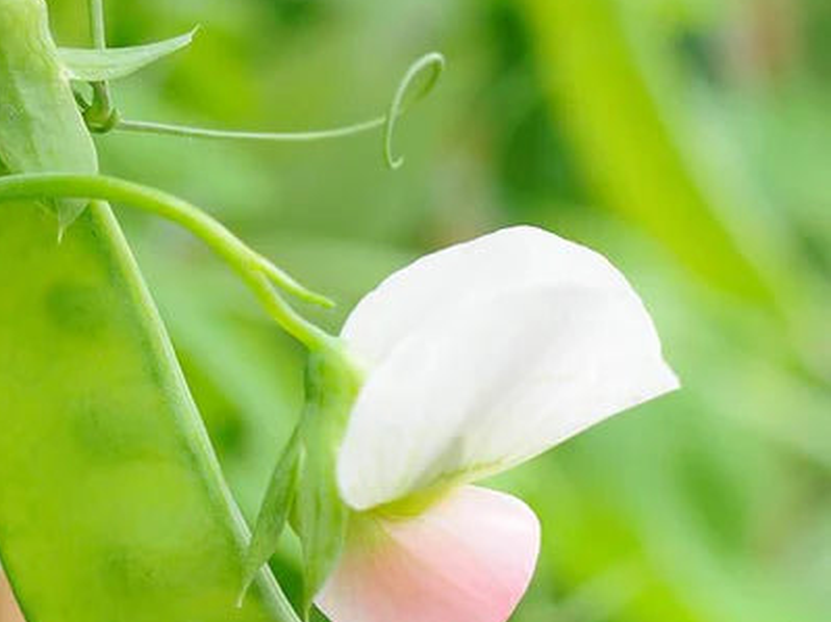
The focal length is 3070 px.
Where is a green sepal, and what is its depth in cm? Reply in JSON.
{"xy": [321, 469], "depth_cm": 19.0}
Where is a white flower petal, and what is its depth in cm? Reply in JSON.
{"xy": [496, 385], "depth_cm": 18.5}
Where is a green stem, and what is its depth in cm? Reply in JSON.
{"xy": [42, 190], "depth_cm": 18.7}
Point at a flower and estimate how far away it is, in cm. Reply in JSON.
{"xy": [463, 427], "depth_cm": 18.6}
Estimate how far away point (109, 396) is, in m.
0.20
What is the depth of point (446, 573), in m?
0.19
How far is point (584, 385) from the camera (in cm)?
18.9
